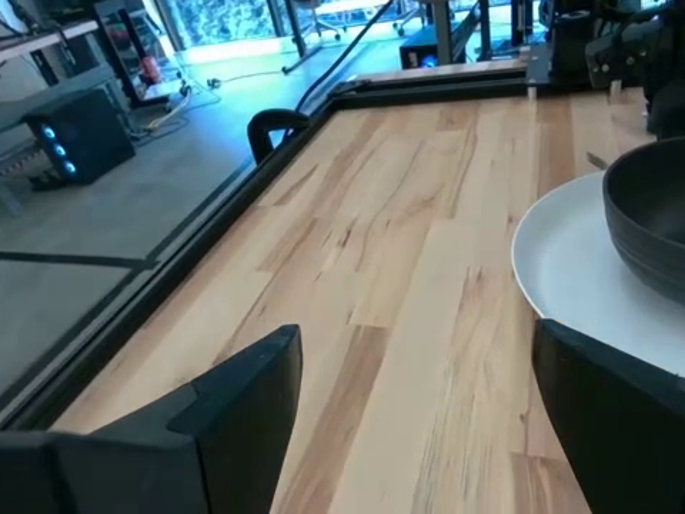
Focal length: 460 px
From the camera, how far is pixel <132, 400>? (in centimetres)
34.9
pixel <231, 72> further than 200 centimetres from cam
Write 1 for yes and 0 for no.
1
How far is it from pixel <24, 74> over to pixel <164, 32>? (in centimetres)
183.4
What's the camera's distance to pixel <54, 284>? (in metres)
2.235
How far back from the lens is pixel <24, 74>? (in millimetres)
3367
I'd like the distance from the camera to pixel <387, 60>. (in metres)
3.777
